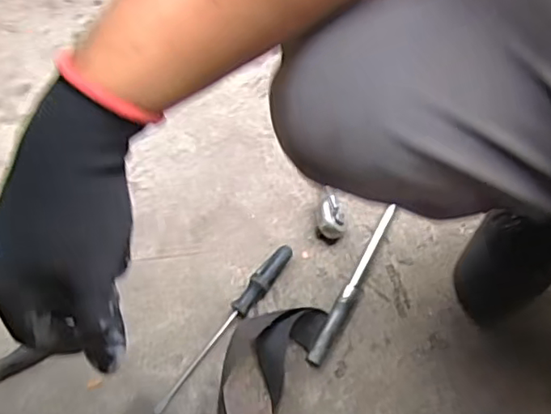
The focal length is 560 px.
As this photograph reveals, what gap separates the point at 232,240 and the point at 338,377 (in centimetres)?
23.4

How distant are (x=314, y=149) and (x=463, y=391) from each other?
423 mm

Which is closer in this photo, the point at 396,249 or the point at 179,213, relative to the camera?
the point at 396,249

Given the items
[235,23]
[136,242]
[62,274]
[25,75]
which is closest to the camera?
[235,23]

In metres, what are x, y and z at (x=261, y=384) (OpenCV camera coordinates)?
(-0.013, 0.204, 0.645)

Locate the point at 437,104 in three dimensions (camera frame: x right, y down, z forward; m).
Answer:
(0.089, -0.056, 0.297)

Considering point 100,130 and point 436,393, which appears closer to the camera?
point 100,130

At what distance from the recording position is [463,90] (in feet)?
0.965

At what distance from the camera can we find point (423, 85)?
297 mm

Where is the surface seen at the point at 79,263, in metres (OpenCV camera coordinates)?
(-0.100, 0.030, 0.302)

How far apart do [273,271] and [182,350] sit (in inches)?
5.68

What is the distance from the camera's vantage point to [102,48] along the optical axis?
0.887ft

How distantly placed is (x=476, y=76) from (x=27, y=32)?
37.72 inches

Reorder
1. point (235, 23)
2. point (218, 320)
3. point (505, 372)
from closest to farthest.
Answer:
point (235, 23)
point (505, 372)
point (218, 320)

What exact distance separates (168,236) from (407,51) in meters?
0.542

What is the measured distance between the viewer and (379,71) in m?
0.299

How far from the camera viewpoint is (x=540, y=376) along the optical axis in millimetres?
602

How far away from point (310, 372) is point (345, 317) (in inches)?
3.05

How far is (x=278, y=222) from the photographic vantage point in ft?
2.487

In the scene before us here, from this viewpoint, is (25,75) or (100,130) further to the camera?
(25,75)

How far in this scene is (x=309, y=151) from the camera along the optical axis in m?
0.316

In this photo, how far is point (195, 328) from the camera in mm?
704

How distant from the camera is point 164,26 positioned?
0.265m
